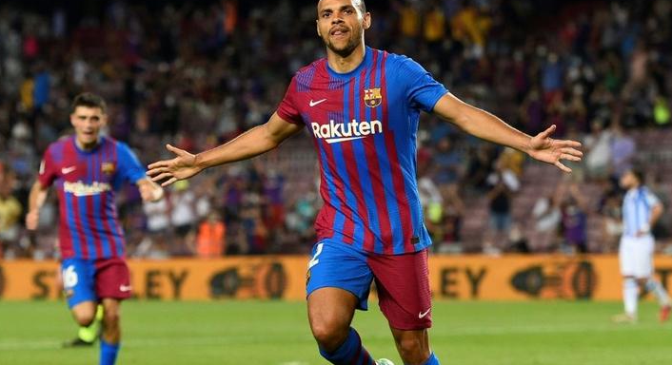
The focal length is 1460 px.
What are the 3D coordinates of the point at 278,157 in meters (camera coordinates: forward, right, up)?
(31.01, -1.22, 0.54)

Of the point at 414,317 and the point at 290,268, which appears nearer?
the point at 414,317

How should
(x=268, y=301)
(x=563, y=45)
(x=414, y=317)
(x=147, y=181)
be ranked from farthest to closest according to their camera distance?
(x=563, y=45) → (x=268, y=301) → (x=147, y=181) → (x=414, y=317)

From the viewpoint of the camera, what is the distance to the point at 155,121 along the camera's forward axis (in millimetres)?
33224

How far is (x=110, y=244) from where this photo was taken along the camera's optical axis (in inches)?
486

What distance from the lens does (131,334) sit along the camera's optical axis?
18.6 metres

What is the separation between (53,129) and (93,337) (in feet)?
66.0

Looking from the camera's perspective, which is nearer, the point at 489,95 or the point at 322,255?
the point at 322,255

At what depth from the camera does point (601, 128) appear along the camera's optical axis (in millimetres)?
28300

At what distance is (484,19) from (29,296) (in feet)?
37.5

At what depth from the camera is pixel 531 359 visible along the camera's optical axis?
46.3 feet

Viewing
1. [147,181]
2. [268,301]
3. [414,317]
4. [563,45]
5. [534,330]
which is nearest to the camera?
[414,317]

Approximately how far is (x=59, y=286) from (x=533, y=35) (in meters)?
11.8

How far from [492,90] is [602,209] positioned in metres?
4.95

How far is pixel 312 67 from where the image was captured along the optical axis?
839cm

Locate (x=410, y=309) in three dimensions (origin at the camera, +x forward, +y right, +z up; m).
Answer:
(8.17, 0.42, -0.71)

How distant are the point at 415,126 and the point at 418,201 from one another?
0.43 meters

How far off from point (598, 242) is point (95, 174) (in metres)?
17.0

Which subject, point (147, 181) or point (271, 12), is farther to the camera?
point (271, 12)

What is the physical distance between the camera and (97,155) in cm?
1238

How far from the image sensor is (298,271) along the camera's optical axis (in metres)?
26.6

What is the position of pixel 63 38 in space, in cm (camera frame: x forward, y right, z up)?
(3793, -708, 375)

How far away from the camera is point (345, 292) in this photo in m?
8.14
